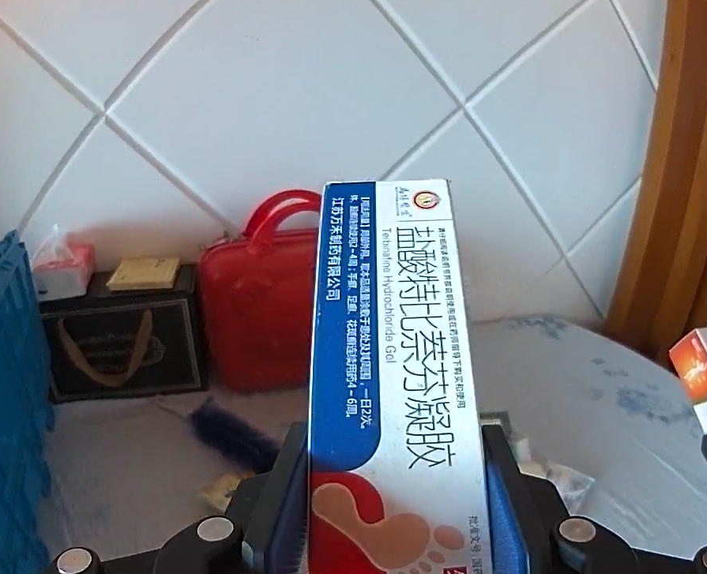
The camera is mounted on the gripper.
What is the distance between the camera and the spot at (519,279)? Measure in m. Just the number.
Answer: 1.006
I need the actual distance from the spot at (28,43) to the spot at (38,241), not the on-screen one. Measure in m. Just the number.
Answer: 0.330
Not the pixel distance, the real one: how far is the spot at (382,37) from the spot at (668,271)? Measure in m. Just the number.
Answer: 0.830
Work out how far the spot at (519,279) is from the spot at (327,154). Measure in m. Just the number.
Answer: 0.500
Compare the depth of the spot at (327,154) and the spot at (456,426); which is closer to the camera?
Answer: spot at (456,426)
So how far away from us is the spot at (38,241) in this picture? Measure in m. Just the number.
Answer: 0.701
